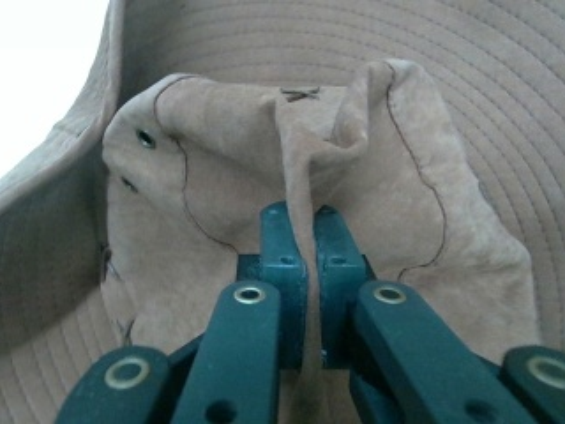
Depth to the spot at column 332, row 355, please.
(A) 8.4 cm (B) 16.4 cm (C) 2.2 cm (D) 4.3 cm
(A)
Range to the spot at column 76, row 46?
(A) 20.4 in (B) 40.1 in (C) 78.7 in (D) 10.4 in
(D)
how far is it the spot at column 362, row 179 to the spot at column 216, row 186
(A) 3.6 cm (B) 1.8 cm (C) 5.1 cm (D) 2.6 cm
(C)
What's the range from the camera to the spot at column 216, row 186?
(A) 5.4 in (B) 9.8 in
(A)
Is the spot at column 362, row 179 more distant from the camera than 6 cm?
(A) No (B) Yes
(B)
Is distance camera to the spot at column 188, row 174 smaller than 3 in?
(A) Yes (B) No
(B)
